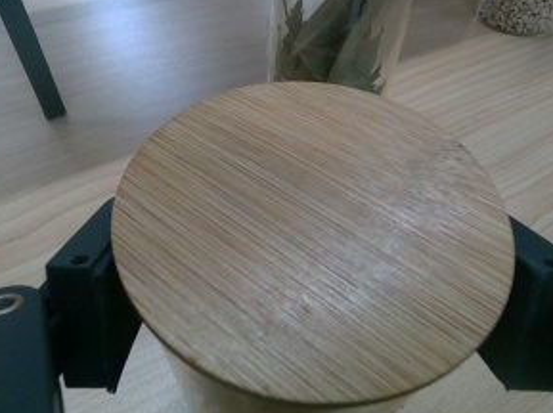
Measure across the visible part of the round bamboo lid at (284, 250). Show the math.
Physical size ≈ 5.8 cm
Edge pixels: (113, 250), (513, 250)
Apparent size = 513 - 113 = 400 px
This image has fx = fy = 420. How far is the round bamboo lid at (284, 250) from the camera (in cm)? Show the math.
Depth = focal length * physical size / apparent size = 420 * 5.8 / 400 = 6.1 cm
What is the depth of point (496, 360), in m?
0.074
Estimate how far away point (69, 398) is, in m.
0.157
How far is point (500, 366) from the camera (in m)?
0.073
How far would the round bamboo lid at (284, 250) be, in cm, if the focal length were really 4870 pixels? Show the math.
Depth = focal length * physical size / apparent size = 4870 * 5.8 / 400 = 70.6 cm
